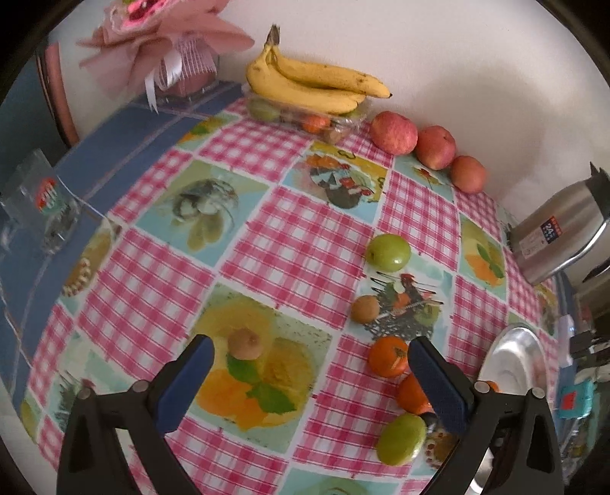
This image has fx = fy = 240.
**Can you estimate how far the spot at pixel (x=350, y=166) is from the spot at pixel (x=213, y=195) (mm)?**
The distance separating the spot at pixel (x=213, y=195) and the spot at pixel (x=350, y=166) is roughly 182 mm.

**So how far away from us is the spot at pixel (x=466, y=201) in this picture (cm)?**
Measured from the camera, the spot at pixel (x=466, y=201) is 33.6 cm away.

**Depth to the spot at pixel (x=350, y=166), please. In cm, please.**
In this image, the depth of the spot at pixel (x=350, y=166) is roughly 29.5 cm.

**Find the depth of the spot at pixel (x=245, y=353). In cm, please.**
The spot at pixel (x=245, y=353) sits 16.4 cm from the camera.

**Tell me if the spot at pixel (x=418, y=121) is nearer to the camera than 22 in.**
Yep.

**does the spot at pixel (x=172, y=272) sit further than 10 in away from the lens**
Nope.

